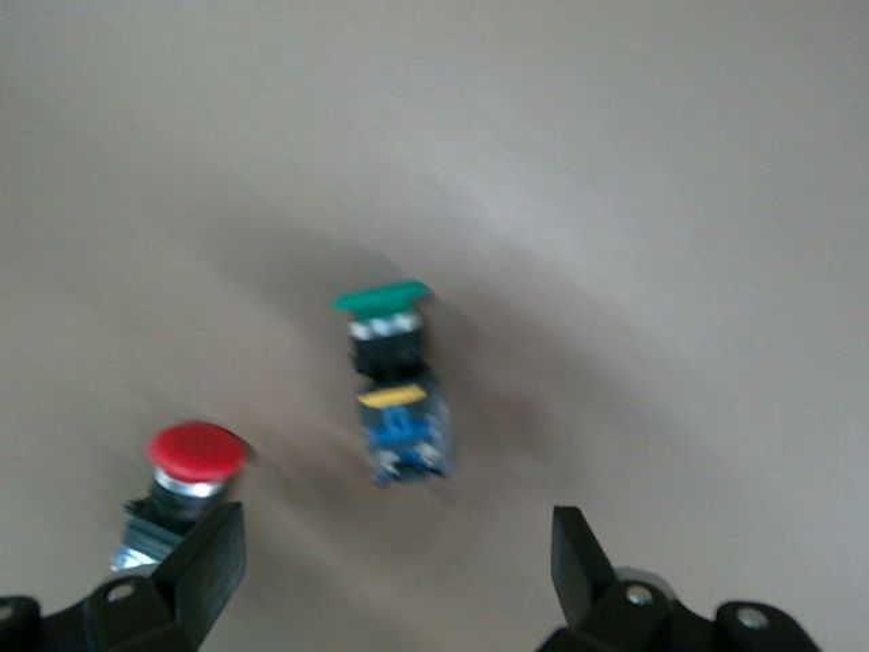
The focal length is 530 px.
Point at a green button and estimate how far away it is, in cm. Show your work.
Location: (394, 381)
Edges: (380, 287), (416, 476)
Size in the image = sqrt((416 - 380)^2 + (476 - 287)^2) = 192 px
True size: about 7.7 cm
Depth = focal length * true size / size in the image = 530 * 7.7 / 192 = 21.3 cm
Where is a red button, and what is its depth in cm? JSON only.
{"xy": [193, 463], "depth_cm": 22.2}
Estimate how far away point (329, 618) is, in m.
0.257
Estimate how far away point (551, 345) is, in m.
0.229
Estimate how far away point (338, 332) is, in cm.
23.8
